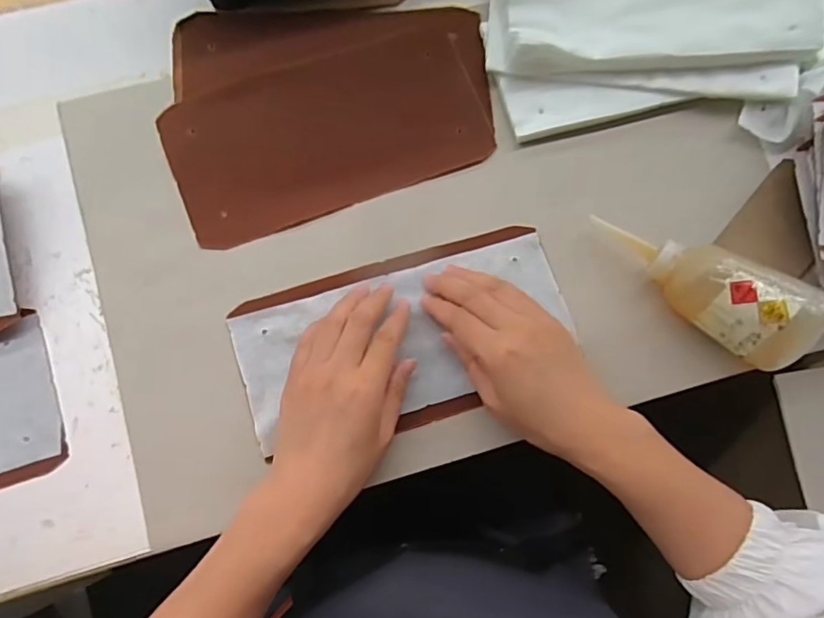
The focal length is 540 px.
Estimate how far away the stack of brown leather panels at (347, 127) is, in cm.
45.0
